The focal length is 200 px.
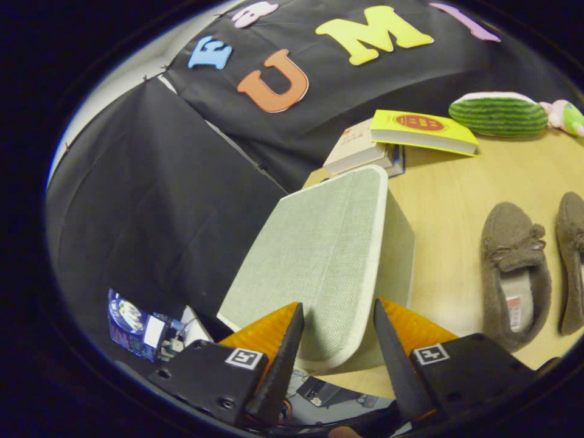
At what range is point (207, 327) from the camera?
774 millimetres

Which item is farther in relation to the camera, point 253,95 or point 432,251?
point 253,95

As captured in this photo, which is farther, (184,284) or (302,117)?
(184,284)

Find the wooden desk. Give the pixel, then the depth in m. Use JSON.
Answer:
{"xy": [457, 183], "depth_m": 0.299}

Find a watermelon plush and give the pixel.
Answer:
[497, 114]

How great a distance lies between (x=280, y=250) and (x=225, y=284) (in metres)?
0.891

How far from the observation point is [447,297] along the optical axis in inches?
7.42

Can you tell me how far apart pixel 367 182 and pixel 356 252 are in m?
0.101

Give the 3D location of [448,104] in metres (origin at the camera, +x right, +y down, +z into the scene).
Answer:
(0.525, -0.503, 0.434)

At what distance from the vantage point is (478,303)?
0.476 feet

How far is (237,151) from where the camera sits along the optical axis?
1.022m

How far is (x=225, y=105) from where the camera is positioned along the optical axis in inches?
33.46

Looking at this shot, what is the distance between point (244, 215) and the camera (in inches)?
41.28

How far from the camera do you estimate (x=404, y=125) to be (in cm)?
37.6

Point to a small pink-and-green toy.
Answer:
(567, 117)

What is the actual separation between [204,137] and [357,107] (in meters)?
0.778

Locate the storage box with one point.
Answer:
(397,256)

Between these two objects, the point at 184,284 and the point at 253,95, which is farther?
the point at 184,284

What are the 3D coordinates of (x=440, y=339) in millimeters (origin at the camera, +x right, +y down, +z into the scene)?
(70, 70, 61)

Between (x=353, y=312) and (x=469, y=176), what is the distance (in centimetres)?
40.6

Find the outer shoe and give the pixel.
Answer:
(581, 259)

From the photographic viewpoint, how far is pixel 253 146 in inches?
40.99
